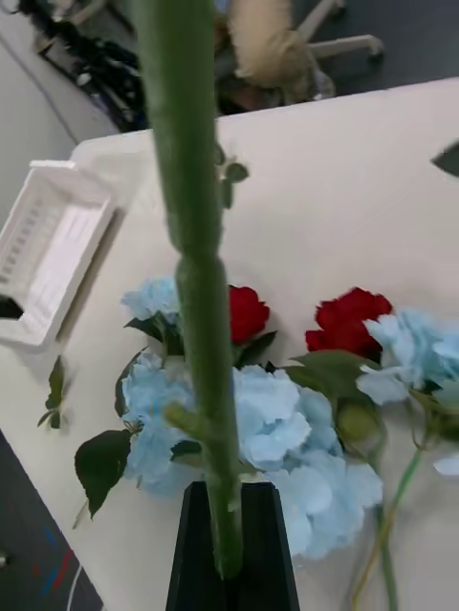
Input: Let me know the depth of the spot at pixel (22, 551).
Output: around 192.3 centimeters
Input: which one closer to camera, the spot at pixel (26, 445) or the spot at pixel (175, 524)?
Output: the spot at pixel (175, 524)
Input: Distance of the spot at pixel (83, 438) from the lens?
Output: around 61.5 centimeters
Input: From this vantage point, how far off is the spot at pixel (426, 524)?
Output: around 29.5 centimeters
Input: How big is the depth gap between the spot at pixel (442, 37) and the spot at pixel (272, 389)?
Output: around 96.1 centimeters
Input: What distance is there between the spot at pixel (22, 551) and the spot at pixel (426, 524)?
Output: around 230.4 centimeters
